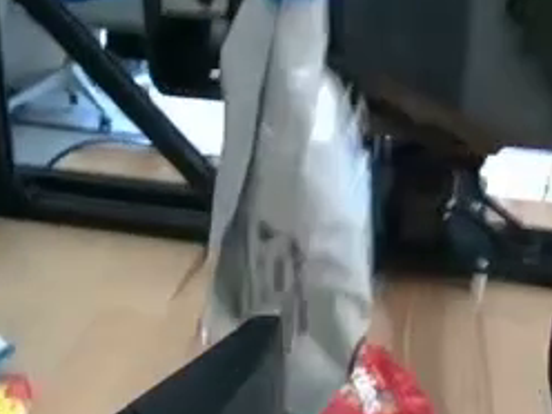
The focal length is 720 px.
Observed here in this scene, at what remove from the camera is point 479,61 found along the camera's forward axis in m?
0.12

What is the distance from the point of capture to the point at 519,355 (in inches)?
19.25

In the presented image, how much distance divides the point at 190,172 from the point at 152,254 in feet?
0.24

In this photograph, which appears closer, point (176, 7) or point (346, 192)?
point (346, 192)

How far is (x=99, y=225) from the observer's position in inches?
25.14

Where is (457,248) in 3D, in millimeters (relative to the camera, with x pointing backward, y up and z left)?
(-578, -34, -149)

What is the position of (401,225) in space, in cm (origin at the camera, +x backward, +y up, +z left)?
(-57.9, -1.5, -10.3)

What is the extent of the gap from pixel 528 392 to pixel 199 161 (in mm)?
308

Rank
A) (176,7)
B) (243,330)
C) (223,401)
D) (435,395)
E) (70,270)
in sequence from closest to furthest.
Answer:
(223,401), (243,330), (176,7), (435,395), (70,270)

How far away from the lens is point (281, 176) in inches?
4.02

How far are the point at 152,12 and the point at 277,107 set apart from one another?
0.11 meters

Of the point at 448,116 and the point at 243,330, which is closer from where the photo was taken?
the point at 243,330

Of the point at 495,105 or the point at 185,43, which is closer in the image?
the point at 495,105

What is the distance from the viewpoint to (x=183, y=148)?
1.942ft

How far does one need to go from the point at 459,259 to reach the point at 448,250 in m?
0.01

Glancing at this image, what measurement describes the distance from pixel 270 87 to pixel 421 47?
2.8 centimetres

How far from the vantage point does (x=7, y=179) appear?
0.63m

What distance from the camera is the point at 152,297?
1.789ft

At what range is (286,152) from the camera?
0.332ft

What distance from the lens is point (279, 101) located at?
0.330ft

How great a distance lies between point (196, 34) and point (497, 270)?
0.43 meters

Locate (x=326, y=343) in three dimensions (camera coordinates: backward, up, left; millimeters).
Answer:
(-110, -21, -8)

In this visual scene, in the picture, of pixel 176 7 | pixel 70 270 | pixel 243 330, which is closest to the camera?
pixel 243 330
